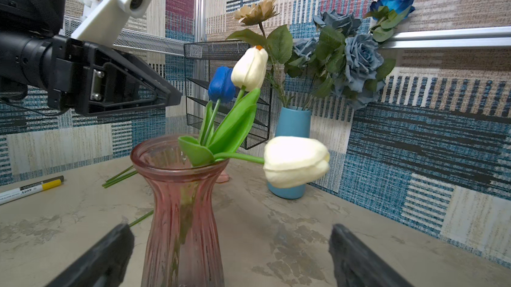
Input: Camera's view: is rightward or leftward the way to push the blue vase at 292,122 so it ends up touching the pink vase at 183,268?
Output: Leftward
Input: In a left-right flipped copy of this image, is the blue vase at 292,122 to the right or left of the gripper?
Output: Left
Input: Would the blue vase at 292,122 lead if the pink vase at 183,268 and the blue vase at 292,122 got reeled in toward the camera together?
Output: No
